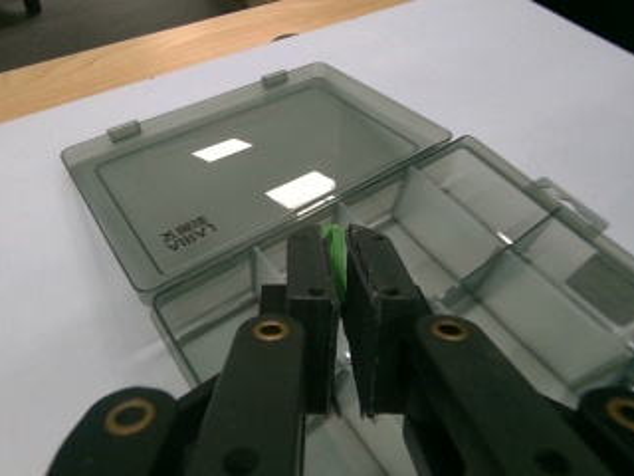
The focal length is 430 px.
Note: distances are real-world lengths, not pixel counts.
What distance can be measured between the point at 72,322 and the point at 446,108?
0.291 m

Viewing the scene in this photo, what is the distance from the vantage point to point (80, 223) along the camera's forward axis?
9.17 inches

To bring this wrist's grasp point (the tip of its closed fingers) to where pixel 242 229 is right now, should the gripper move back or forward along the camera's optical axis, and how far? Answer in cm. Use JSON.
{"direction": "forward", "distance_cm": 11.8}

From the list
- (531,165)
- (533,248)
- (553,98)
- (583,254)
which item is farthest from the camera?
(553,98)

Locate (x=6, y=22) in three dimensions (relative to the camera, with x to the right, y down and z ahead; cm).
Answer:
(-105.4, -73.1, 138.8)

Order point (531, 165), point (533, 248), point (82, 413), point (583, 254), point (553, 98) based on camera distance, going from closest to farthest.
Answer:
1. point (82, 413)
2. point (583, 254)
3. point (533, 248)
4. point (531, 165)
5. point (553, 98)

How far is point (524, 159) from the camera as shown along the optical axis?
30.8 cm

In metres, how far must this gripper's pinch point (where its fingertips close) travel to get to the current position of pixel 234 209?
0.138

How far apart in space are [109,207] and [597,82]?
15.72 inches

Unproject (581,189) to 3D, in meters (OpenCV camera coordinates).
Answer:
(0.175, -0.032, 0.295)

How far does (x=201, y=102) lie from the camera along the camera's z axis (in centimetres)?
29.3

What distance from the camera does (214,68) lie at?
33.2 centimetres

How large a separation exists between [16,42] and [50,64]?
4.330ft

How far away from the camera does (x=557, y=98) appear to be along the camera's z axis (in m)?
0.358

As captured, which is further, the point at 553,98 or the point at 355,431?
the point at 553,98

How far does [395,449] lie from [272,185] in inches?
6.13

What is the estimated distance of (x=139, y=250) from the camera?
0.681ft

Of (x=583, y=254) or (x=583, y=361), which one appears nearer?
(x=583, y=361)

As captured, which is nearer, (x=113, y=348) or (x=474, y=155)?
(x=113, y=348)

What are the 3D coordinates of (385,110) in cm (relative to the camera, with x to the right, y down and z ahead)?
(4.6, -8.7, 29.6)

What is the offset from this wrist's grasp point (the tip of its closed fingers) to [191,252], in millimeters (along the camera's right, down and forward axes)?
(-65, 0, 97)

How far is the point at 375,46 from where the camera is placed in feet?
1.239

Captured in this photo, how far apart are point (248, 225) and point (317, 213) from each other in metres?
0.047

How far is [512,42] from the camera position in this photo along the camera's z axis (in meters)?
0.405

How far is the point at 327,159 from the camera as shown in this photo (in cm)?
27.8

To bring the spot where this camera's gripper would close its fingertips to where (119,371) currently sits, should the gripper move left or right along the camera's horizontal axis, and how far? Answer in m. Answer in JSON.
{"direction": "left", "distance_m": 0.091}

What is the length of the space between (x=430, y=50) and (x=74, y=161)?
0.304m
